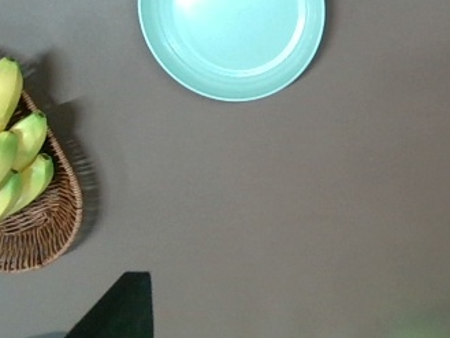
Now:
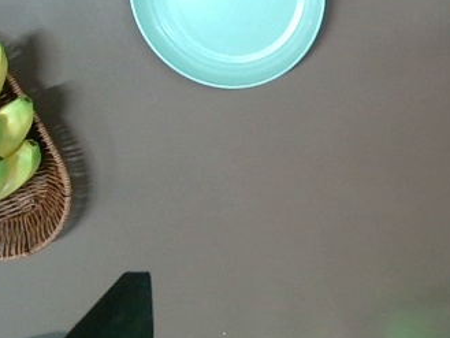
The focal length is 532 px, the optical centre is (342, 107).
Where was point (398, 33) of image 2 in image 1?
[396, 45]
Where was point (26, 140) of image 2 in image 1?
[40, 154]
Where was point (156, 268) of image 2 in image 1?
[165, 280]
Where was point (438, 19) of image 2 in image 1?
[434, 32]
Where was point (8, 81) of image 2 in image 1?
[23, 97]
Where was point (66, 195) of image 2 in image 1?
[77, 207]
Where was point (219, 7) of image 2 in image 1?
[224, 24]
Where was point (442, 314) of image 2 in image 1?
[446, 322]
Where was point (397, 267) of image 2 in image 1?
[400, 275]
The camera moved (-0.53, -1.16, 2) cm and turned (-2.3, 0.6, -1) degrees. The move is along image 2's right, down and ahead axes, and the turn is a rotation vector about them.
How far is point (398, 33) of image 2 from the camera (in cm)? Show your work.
In image 1: (396, 45)
Lens distortion: small
Corrected for the turn = (396, 45) rotated by (2.3, -0.6, 1) degrees = (392, 24)
Shift in y = 24 - 33 = -9 px, too small to triangulate
Depth by eye ≈ 57.8 cm
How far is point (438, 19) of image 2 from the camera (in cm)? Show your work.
In image 1: (434, 32)
Lens distortion: small
Corrected for the turn = (434, 32) rotated by (2.3, -0.6, 1) degrees = (430, 12)
Shift in x = 430 - 438 = -8 px, too small to triangulate
Depth by eye ≈ 57.5 cm
